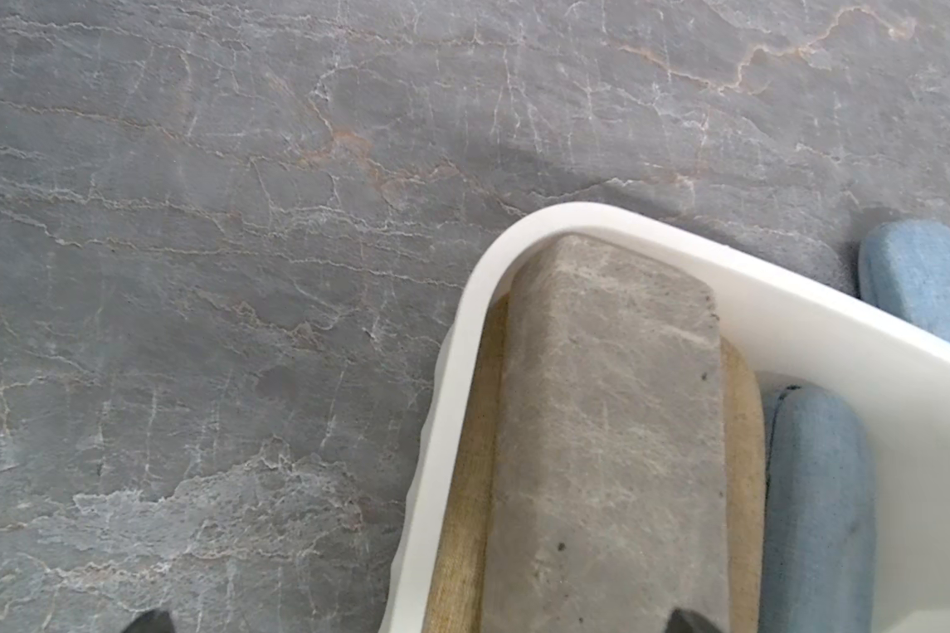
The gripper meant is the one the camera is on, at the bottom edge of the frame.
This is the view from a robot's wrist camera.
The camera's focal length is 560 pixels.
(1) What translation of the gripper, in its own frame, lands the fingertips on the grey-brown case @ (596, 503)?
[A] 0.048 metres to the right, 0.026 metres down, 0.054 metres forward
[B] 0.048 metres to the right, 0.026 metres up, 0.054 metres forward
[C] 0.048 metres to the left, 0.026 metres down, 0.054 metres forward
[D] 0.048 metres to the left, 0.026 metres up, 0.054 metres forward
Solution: [A] 0.048 metres to the right, 0.026 metres down, 0.054 metres forward
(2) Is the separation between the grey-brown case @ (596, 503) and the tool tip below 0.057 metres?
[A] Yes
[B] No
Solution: [B] No
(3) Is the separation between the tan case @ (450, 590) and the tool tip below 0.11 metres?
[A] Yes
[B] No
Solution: [A] Yes
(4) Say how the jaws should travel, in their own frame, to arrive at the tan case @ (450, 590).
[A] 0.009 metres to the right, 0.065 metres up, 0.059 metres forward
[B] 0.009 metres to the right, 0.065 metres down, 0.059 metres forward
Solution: [B] 0.009 metres to the right, 0.065 metres down, 0.059 metres forward
